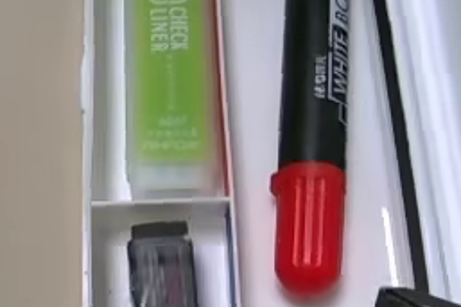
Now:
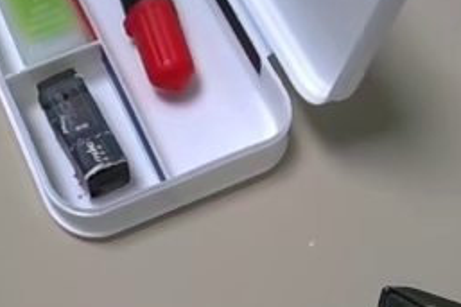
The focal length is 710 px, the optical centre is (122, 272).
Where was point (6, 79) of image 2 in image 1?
[93, 206]
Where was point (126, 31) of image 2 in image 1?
[271, 190]
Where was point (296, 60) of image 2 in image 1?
out of view
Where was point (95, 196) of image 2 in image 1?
out of view
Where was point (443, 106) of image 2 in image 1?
out of view
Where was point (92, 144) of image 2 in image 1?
out of view
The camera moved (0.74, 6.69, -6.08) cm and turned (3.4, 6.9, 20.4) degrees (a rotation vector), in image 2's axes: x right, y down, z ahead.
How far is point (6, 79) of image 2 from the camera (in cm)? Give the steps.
Match in image 1: (93, 206)
Lens distortion: small
With the camera's turn undone = (93, 206) rotated by (-3.4, -6.9, -20.4) degrees = (-6, 276)
Shift in y = 276 - 79 = 197 px
Pixels from centre = 276 - 272 = 4 px
Depth = (focal length · move down - pixels from centre · move ahead) / shift = (710 · 6.69 - 4 · (-6.08)) / 197 = (4749.9 - (-24.32)) / 197 = 4774.22 / 197 = 24.2 cm
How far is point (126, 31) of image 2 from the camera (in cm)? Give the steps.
Match in image 1: (271, 190)
Lens distortion: small
With the camera's turn undone = (271, 190) rotated by (-3.4, -6.9, -20.4) degrees = (155, 202)
Shift in y = 202 - 31 = 171 px
Pixels from centre = 202 - 272 = -70 px
Depth = (focal length · move down - pixels from centre · move ahead) / shift = (710 · 6.69 - (-70) · (-6.08)) / 171 = (4749.9 - 425.6) / 171 = 4324.3 / 171 = 25.3 cm
